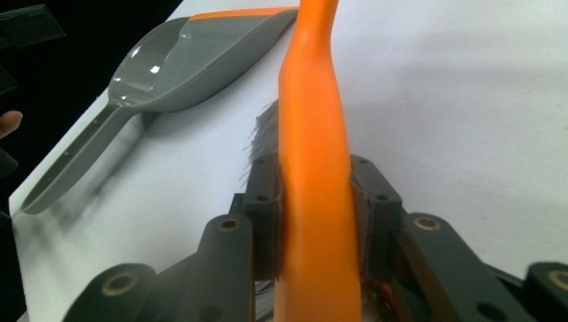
**Question:** how far away is pixel x=283, y=251 from the camera in this shot
Use millimetres.
**Answer:** 79 mm.

**Question:** Please report the distance between the lens and pixel x=535, y=63. Use millimetres.
**Answer:** 121 mm.

**Question:** Where along the depth axis is pixel x=217, y=175, counting from the camera? Use millimetres.
**Answer:** 186 mm.

**Question:** Along the viewing direction, how far away is pixel x=114, y=259? Use millimetres.
**Answer:** 195 mm.

**Question:** Find the depth of pixel x=478, y=185. Use millimetres.
**Answer:** 108 mm.

